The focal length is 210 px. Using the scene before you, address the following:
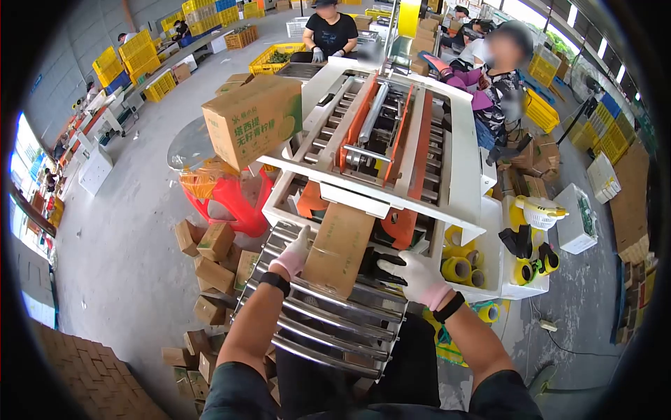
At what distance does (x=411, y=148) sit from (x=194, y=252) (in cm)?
122.2

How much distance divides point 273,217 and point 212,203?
81.8 centimetres

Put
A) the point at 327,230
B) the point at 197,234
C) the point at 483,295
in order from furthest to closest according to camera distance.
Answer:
the point at 197,234 → the point at 483,295 → the point at 327,230

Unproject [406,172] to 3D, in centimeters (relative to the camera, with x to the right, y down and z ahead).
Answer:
(14.2, -6.4, 42.6)

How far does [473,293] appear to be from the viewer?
707 mm

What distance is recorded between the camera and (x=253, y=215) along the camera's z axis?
101.3 centimetres

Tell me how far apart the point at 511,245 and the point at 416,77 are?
859 millimetres

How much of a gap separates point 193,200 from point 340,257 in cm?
90.0

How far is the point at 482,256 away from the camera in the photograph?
91.2cm

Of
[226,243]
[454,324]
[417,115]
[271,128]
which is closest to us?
[454,324]

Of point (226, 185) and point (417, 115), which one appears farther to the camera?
point (226, 185)

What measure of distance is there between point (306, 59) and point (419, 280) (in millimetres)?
1868

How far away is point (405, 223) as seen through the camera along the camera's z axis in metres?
0.497

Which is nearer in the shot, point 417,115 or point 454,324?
point 454,324

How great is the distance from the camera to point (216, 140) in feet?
1.164

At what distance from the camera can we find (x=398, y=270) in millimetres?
391

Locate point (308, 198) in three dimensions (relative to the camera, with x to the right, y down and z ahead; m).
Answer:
(-0.075, -0.014, 0.544)

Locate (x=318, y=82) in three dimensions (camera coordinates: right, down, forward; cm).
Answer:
(-6.4, -39.6, 61.8)

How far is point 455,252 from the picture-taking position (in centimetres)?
99.8

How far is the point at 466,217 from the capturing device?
374 millimetres

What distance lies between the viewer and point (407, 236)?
18.89 inches

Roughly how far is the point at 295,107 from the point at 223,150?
0.561 feet

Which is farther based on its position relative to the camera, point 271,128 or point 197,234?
point 197,234
